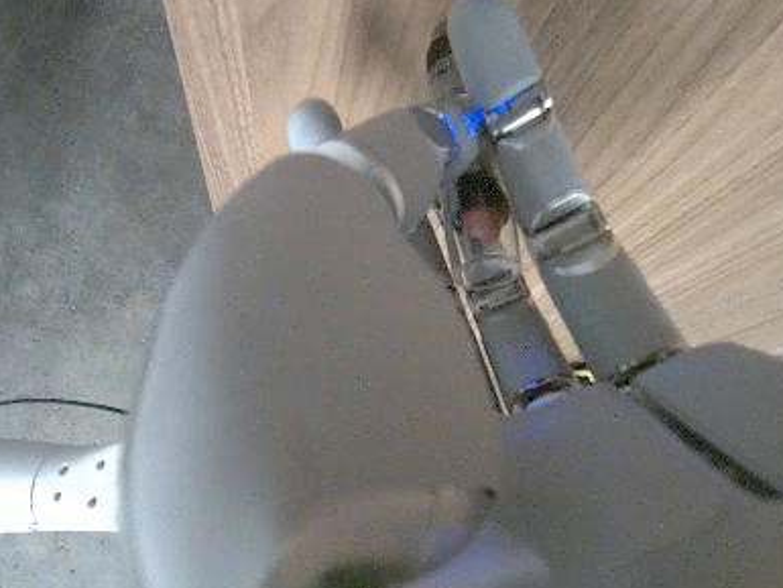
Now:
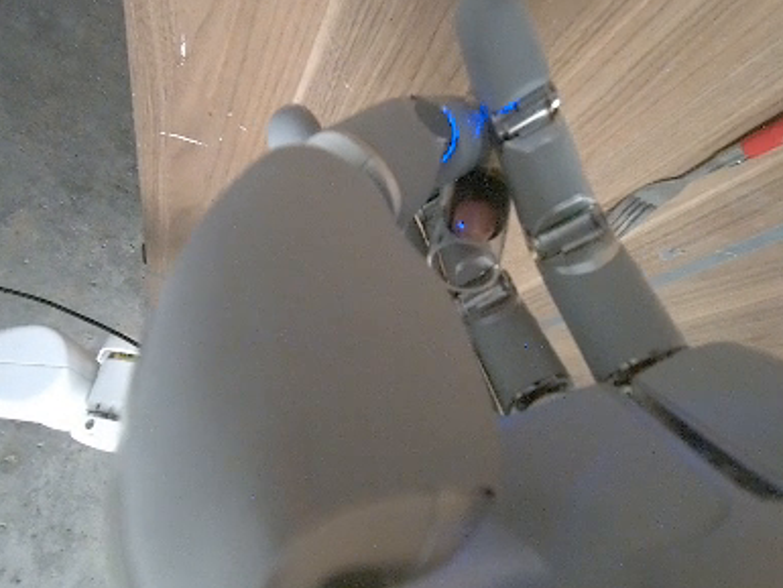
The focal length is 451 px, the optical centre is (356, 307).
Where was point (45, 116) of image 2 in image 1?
[153, 201]
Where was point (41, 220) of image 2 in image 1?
[153, 300]
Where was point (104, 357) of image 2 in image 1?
hidden
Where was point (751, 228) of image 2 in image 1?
out of view
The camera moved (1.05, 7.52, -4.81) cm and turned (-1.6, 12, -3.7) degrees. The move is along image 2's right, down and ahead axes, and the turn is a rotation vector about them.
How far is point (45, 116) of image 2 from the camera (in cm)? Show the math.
In image 1: (153, 201)
Lens distortion: small, but non-square pixels can throw off triangulation
Depth ≈ 82.4 cm
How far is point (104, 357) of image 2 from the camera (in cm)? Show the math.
In image 1: hidden, so can't triangulate
Depth ≈ 37.1 cm
